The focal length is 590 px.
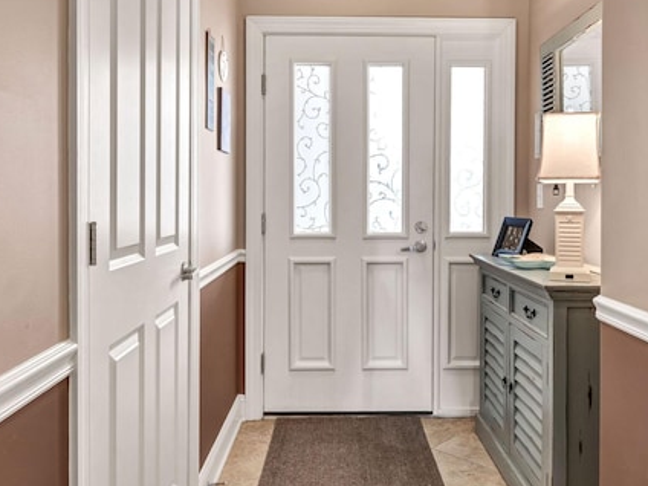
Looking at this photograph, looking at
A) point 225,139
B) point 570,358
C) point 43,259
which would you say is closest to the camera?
point 43,259

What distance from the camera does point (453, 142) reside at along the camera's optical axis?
3150 mm

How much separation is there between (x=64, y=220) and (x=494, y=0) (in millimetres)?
2679

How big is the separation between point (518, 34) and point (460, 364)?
1.82 m

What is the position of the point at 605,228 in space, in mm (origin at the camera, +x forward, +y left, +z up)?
(1628, -805, 41)

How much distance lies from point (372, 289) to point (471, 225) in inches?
25.5

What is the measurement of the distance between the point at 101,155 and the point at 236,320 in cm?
190

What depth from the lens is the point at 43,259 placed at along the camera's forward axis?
1124 millimetres

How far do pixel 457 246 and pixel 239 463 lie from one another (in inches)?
60.5

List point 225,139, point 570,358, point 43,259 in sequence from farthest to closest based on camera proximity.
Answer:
1. point 225,139
2. point 570,358
3. point 43,259

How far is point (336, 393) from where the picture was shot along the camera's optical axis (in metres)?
3.26

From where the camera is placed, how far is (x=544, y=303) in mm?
1988

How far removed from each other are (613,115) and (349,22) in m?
1.86

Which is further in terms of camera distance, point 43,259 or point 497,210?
point 497,210

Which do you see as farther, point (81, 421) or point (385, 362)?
point (385, 362)

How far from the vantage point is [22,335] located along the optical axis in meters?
1.06

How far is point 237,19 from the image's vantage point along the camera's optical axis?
309 cm

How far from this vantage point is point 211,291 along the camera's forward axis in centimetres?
255

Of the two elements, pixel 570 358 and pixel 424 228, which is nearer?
pixel 570 358

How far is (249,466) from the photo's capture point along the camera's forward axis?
267 centimetres

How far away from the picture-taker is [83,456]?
1.30 metres

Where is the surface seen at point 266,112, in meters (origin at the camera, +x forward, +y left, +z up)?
(3.17, 0.30, 0.70)

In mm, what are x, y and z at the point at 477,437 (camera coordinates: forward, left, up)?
(2912, -765, -965)
